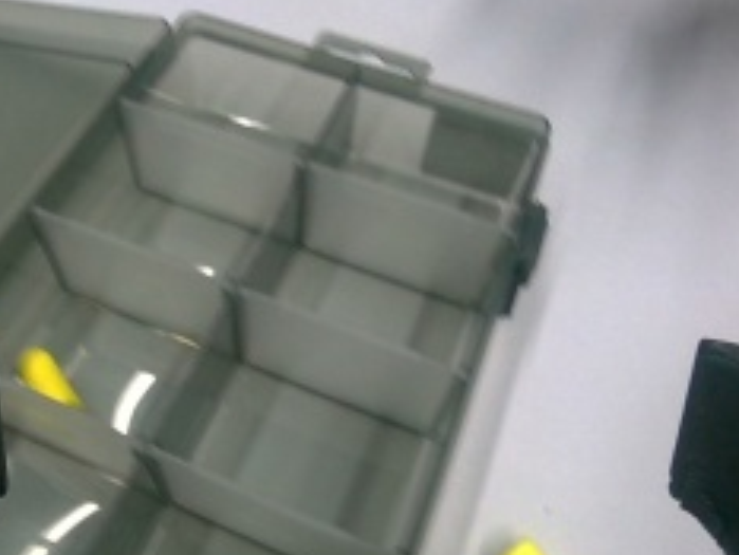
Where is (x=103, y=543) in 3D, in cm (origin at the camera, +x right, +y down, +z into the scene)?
(-7.2, 7.3, 17.6)

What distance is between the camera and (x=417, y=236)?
0.216 metres

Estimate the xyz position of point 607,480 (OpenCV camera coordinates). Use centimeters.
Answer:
(6.9, 6.0, 21.0)

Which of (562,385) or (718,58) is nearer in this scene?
(562,385)

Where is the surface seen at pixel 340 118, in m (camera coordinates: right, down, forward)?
(-0.010, -0.052, 0.230)

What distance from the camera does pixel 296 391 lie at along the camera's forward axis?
21.0 cm

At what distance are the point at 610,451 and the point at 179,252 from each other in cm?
15.2

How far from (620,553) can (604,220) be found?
12.0 cm

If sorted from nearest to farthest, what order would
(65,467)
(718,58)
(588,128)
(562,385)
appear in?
(65,467) < (562,385) < (588,128) < (718,58)

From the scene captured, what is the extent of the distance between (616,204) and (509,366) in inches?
3.34

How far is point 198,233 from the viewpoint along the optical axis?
0.786 ft

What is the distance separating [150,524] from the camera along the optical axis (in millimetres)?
180

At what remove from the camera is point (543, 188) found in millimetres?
271

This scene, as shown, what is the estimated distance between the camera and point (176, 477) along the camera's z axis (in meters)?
0.163

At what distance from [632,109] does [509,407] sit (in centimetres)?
15.0

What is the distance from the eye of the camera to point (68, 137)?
25.4 cm

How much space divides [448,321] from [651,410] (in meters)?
0.067

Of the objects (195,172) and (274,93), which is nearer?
(195,172)

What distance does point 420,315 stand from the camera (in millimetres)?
232

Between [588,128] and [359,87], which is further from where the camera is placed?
[588,128]

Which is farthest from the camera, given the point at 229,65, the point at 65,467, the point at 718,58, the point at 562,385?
the point at 718,58

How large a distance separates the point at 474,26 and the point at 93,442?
24.5 cm

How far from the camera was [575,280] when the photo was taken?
24.9 cm
